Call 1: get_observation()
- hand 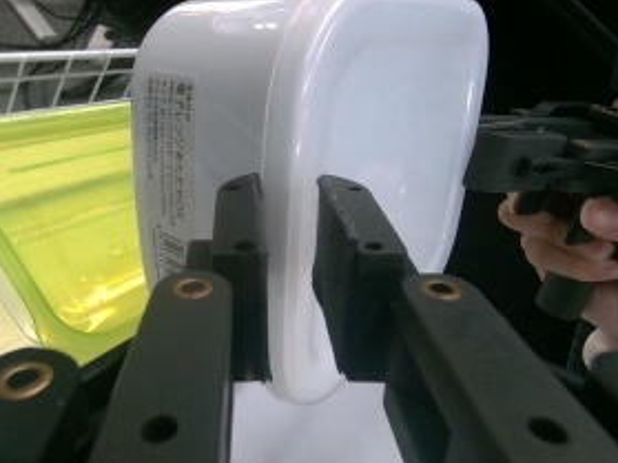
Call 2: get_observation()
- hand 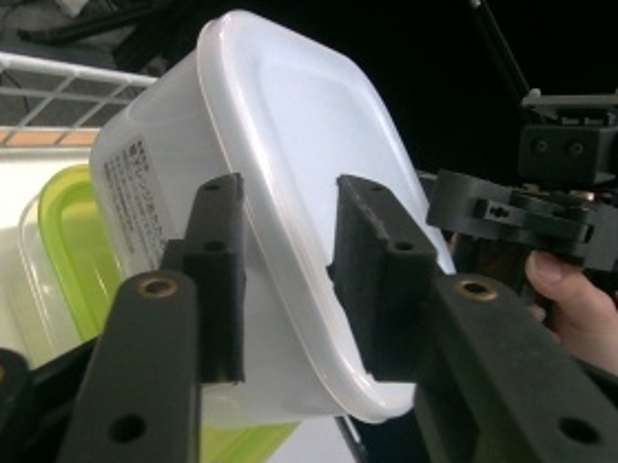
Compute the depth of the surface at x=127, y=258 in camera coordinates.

About 13.9 centimeters.

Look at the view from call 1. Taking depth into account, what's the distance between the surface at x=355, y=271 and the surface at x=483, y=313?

About 2.0 centimeters.

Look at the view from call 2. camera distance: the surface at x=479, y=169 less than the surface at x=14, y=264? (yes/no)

No.

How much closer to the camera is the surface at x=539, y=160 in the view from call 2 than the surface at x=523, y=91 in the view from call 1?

86.1 centimeters.

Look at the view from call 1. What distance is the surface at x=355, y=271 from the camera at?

About 8.1 centimeters.

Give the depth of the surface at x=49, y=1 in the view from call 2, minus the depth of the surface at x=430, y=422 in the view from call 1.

116.6 centimeters.

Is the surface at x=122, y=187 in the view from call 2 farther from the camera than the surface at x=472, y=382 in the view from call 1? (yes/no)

Yes.

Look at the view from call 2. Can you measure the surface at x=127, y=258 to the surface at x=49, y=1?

About 143.2 centimeters.

